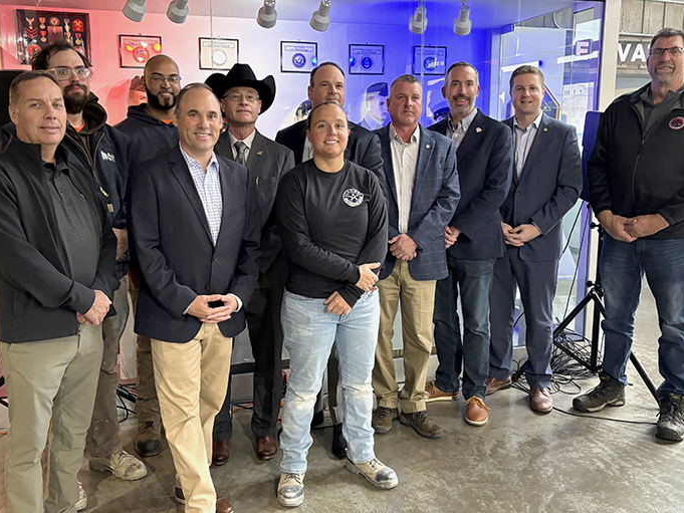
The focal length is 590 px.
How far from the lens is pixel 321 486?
9.40ft

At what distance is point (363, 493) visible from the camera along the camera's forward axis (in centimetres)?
280

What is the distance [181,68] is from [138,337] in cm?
174

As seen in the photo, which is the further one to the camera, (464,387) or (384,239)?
(464,387)

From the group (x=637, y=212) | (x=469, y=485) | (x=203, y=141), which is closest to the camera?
(x=203, y=141)

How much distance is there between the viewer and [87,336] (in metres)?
2.31

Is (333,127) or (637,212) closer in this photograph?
(333,127)

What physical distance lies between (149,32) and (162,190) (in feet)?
6.00

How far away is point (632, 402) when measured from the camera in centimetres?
379

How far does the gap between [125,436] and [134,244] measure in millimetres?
1558

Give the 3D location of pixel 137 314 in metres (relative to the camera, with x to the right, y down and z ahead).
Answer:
(-0.87, 0.25, 2.52)

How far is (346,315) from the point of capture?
8.93ft

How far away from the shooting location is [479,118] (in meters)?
3.43

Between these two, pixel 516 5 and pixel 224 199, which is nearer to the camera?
pixel 224 199

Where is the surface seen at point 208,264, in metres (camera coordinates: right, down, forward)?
(-0.56, 0.03, 2.46)

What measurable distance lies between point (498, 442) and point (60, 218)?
249 centimetres

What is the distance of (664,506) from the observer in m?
2.68

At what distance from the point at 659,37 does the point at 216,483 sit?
3.37m

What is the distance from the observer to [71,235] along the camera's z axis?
222cm

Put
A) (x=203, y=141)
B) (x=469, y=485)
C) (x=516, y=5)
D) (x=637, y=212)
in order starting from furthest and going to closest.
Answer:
(x=516, y=5), (x=637, y=212), (x=469, y=485), (x=203, y=141)

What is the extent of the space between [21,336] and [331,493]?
1540 millimetres

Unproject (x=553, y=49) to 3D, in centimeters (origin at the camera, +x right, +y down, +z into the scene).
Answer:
(159, -155, 440)

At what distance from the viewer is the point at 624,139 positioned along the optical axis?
342cm
